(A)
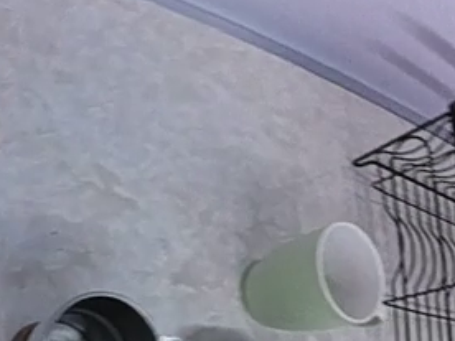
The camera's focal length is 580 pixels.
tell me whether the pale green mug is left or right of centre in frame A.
right

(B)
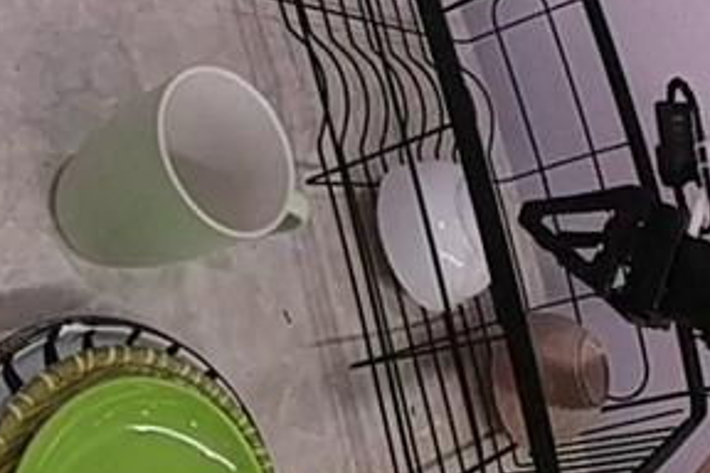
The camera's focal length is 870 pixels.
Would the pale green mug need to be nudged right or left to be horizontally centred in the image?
right

